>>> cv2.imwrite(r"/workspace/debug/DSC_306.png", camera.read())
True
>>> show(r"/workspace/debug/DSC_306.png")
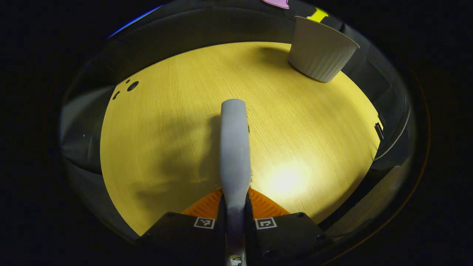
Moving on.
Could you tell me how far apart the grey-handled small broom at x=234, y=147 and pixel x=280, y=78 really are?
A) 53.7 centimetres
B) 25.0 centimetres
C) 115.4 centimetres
B) 25.0 centimetres
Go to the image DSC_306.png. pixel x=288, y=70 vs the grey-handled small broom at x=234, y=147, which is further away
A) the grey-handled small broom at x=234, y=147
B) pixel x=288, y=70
B) pixel x=288, y=70
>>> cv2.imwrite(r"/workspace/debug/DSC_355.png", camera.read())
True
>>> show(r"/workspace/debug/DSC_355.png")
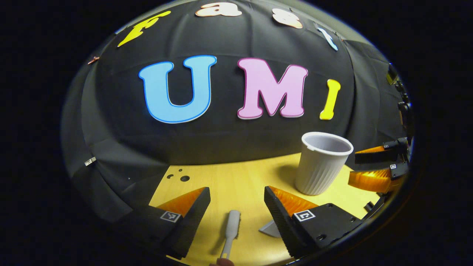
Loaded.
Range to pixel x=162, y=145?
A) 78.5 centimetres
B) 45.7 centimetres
B) 45.7 centimetres
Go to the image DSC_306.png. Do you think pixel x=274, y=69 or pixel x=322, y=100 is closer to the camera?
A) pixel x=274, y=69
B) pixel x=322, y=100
B) pixel x=322, y=100
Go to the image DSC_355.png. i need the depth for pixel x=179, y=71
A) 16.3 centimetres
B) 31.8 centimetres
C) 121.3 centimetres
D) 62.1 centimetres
B) 31.8 centimetres
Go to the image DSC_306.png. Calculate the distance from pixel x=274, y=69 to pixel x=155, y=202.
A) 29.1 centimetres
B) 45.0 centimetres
B) 45.0 centimetres
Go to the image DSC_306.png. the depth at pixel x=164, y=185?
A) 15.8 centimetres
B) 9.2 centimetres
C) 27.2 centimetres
A) 15.8 centimetres
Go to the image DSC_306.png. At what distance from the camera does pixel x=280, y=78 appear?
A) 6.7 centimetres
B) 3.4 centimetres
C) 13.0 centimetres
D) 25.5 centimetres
D) 25.5 centimetres
